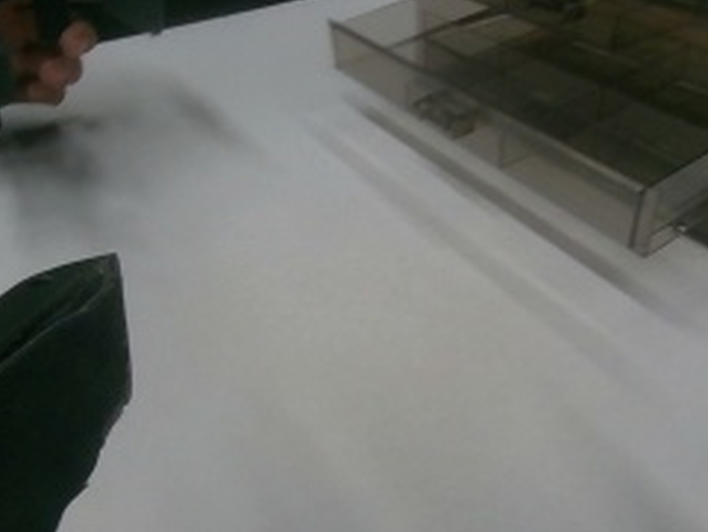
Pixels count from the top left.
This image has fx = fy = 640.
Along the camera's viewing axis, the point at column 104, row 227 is 33.1 centimeters out.
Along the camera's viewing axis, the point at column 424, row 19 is 39.7 centimeters out.
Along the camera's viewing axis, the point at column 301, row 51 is 49.6 centimeters out.
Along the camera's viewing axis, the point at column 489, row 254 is 29.7 centimeters out.
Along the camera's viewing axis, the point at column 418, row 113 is 31.2 centimeters out.
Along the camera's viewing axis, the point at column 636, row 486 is 20.5 centimeters out.
